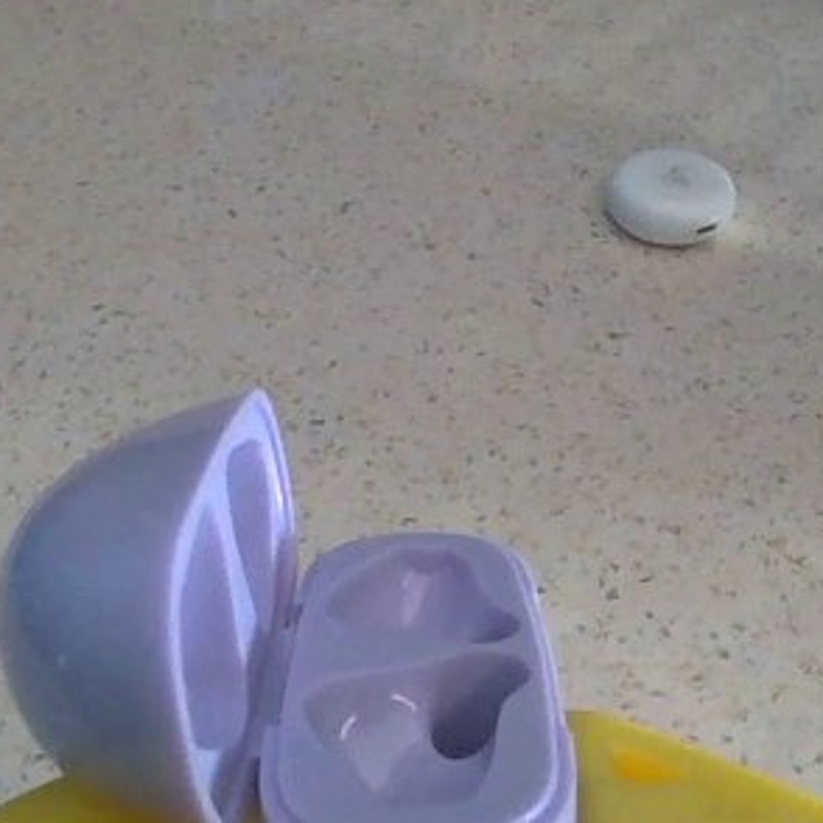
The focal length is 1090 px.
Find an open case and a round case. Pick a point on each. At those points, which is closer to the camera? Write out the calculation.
Open case: at (418, 740), depth ≈ 7.5 cm
Round case: at (670, 197), depth ≈ 42.3 cm
Compare the depths: 7.5 < 42.3
Closer: open case
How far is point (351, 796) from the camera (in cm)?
6.4
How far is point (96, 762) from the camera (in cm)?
6.4
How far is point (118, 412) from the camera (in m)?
0.373
